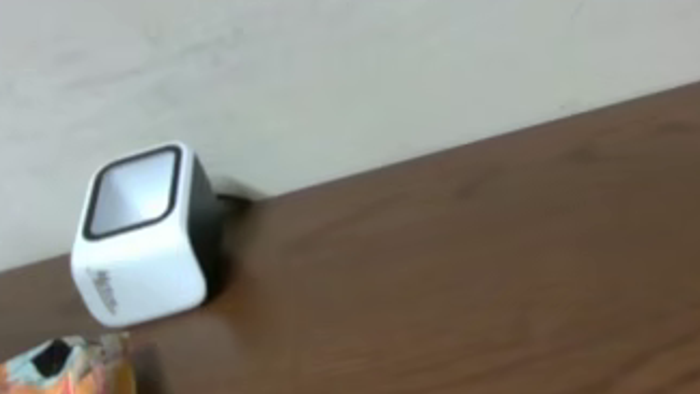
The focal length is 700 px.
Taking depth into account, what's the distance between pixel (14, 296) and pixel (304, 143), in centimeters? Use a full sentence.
The segment joining pixel (14, 296) and pixel (304, 143) has a length of 28.2 cm.
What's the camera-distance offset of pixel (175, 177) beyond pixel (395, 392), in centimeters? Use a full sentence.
Relative to the camera, pixel (175, 177) is deeper than pixel (395, 392) by 17.1 cm.
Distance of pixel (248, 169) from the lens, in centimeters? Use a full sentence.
The depth of pixel (248, 169) is 63.5 cm.
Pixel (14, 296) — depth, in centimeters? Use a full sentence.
Pixel (14, 296) is at a depth of 63.6 cm.
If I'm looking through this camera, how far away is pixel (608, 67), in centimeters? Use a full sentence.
Pixel (608, 67) lies at roughly 56.7 cm from the camera.
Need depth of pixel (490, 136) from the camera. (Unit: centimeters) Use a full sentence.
Pixel (490, 136) is at a depth of 60.3 cm.
